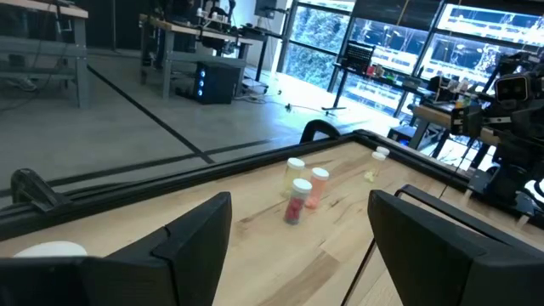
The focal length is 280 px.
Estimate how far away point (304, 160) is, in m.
0.591
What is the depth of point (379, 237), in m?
0.096
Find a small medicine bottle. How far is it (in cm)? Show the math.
Pixel: (320, 173)
Endpoints: (314, 208), (321, 168)
Span in pixels = √((321 - 314)² + (208 - 168)²) = 41 px
Actual span ≈ 6.5 cm
Distance from the camera = focal length · actual span / span in pixels = 280 · 6.5 / 41 = 44.4 cm
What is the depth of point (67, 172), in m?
1.478
